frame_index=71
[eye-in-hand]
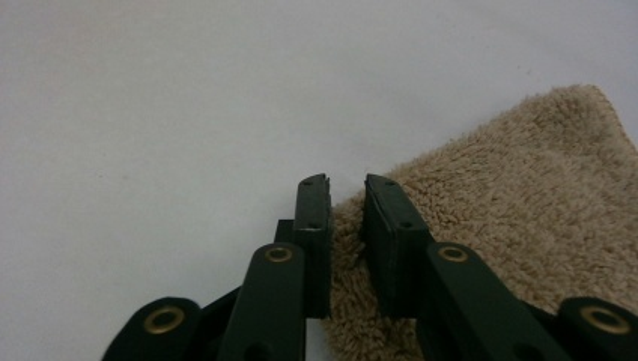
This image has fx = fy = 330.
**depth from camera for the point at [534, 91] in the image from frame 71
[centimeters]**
About 14.7 cm from the camera.

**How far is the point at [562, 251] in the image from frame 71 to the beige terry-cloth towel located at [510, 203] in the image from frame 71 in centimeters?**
About 1.7 cm, straight-line.

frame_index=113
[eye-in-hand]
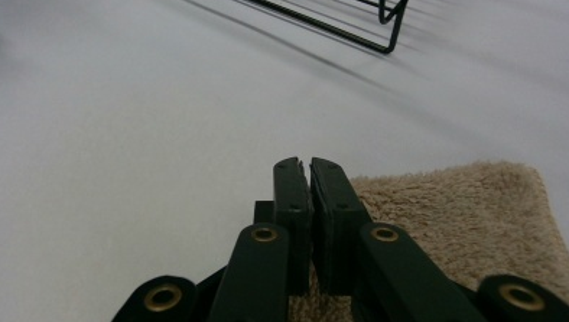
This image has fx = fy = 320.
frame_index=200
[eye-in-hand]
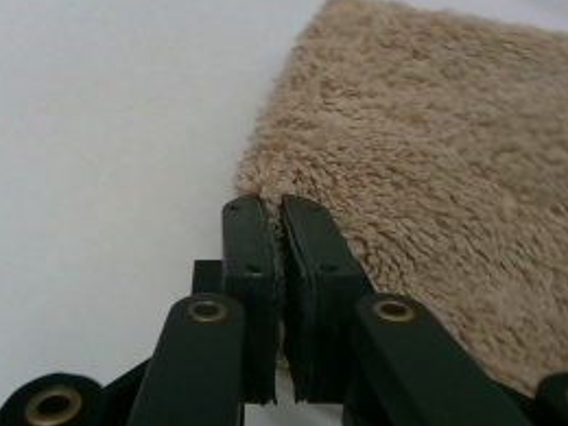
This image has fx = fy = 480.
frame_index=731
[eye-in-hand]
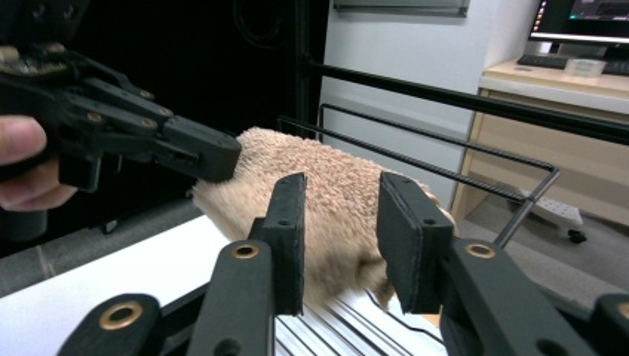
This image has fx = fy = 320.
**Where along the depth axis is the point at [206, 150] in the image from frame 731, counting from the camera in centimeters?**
The point at [206, 150] in the image from frame 731 sits about 17.1 cm away.

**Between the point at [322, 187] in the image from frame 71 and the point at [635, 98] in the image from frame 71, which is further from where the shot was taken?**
The point at [635, 98] in the image from frame 71.

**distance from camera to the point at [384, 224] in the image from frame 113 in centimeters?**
Depth: 7.3 cm.

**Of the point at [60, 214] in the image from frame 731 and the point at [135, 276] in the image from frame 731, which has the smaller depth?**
The point at [135, 276] in the image from frame 731 is nearer.

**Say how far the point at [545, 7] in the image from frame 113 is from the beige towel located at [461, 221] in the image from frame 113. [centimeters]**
approx 19.2 cm

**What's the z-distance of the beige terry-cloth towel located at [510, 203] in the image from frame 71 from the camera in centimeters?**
9.3 cm or so.

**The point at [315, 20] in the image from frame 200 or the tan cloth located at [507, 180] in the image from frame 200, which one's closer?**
The tan cloth located at [507, 180] in the image from frame 200, it seems.

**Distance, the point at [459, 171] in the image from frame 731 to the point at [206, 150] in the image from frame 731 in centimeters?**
Straight line: 139.2 cm.

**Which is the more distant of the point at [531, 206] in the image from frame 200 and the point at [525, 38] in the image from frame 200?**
The point at [525, 38] in the image from frame 200 is the more distant one.

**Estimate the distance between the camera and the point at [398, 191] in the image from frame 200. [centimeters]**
Somewhere near 13.5 cm.

